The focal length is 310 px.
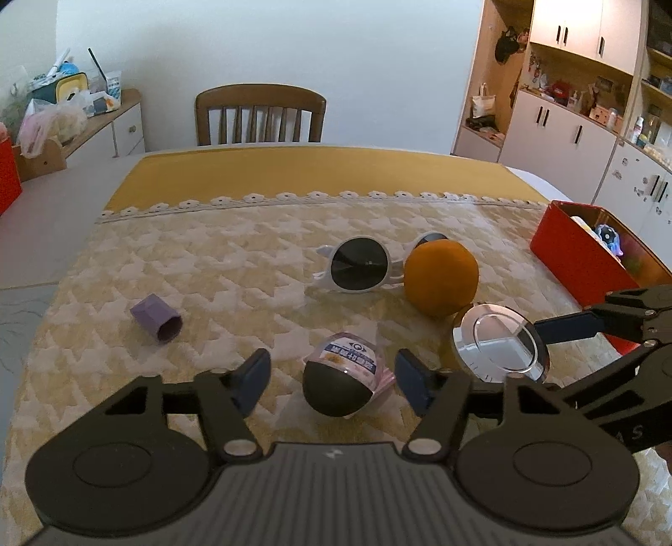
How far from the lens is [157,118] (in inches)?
34.09

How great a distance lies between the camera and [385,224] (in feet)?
1.005

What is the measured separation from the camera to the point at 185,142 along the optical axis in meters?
0.962

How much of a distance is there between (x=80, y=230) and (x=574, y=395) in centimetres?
41.0

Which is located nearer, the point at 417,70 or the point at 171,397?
the point at 171,397

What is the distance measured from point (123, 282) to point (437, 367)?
0.237 metres

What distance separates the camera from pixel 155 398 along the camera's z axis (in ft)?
0.239

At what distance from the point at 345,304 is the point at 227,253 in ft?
0.346

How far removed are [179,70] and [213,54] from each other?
0.127 metres

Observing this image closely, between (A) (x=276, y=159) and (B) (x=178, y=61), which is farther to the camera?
(B) (x=178, y=61)

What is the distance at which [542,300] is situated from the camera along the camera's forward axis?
0.248 metres

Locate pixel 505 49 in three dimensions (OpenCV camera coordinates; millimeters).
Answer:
(1637, -2199, 2046)

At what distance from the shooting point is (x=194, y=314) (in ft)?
0.639

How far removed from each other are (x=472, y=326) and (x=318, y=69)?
3.529 feet

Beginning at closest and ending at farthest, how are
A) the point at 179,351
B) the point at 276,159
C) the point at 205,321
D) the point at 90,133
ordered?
the point at 179,351
the point at 205,321
the point at 276,159
the point at 90,133

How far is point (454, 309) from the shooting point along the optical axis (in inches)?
7.86

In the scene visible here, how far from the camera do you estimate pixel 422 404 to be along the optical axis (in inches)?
3.86

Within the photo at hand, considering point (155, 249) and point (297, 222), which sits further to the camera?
point (297, 222)

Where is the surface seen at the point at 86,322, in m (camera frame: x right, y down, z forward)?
(-0.176, 0.030, 0.172)

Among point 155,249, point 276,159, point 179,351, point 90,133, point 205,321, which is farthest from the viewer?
point 90,133

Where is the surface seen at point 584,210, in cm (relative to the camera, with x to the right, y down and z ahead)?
(33.8, -9.4, 31.5)

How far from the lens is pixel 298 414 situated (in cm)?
15.4

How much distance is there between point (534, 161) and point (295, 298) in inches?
98.83
